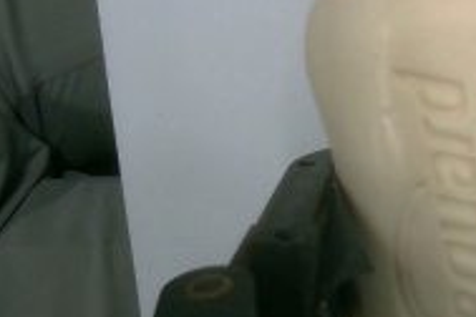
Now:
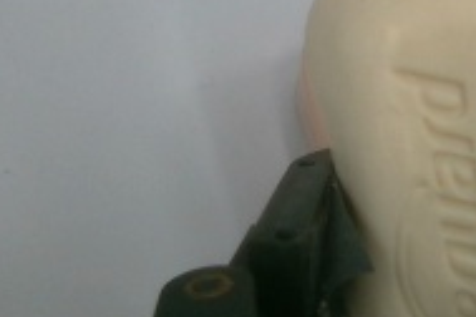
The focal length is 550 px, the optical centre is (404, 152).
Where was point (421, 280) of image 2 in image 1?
moved
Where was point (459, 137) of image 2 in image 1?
moved
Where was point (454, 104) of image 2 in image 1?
moved
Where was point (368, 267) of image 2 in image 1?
moved
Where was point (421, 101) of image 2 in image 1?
moved
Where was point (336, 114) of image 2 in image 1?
moved
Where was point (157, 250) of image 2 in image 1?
out of view
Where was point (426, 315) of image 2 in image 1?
moved
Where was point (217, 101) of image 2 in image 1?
out of view
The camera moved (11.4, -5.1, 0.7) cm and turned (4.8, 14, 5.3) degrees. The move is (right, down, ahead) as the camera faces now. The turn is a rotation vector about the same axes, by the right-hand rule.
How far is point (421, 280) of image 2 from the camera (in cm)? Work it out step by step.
In image 1: it moved, so can't triangulate
Depth ≈ 8.3 cm
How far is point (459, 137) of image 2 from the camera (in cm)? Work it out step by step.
In image 1: it moved, so can't triangulate
Depth ≈ 8.0 cm
